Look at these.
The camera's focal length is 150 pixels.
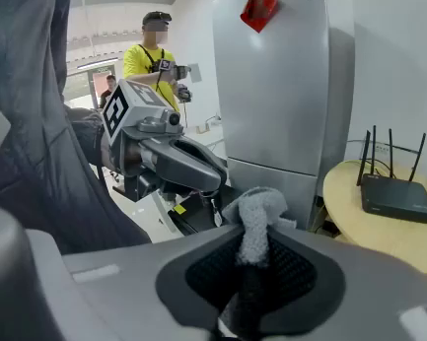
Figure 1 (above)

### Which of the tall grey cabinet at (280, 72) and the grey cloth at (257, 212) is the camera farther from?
the tall grey cabinet

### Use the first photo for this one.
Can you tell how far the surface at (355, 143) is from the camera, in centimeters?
roughly 53.8 cm

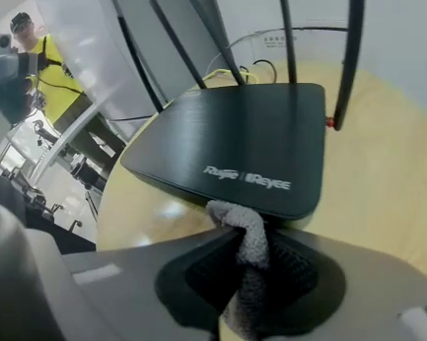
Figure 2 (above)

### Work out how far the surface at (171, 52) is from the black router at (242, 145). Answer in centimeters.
roughly 45.8 cm

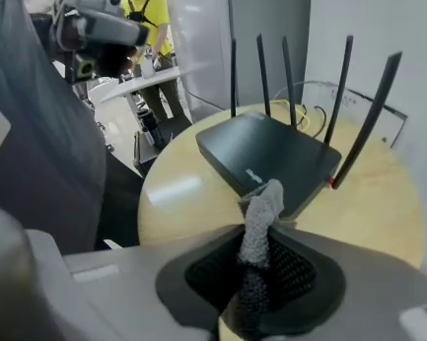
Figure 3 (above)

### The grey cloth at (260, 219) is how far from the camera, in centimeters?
roughly 9.8 cm

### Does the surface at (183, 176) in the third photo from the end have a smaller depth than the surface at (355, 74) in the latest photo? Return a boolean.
true

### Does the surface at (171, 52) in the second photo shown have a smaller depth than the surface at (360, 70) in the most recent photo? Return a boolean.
false

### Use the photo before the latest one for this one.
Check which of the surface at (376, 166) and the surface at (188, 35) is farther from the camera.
the surface at (188, 35)

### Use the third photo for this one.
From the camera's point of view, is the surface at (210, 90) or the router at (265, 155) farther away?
the surface at (210, 90)

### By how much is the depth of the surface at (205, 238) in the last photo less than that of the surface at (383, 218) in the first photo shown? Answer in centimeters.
15.0 cm

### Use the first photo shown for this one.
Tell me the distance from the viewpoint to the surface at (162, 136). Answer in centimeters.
roughly 19.9 cm

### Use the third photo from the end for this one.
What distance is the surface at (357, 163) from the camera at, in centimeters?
roughly 46.5 cm

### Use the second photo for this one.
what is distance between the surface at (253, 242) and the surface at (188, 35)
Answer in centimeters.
roughly 61.8 cm

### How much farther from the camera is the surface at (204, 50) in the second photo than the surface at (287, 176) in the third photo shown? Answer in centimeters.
30.1 cm

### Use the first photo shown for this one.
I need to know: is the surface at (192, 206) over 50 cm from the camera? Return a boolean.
true

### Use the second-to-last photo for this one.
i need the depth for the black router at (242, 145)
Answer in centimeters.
roughly 12.5 cm

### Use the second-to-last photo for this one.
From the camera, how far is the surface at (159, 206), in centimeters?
roughly 18.3 cm

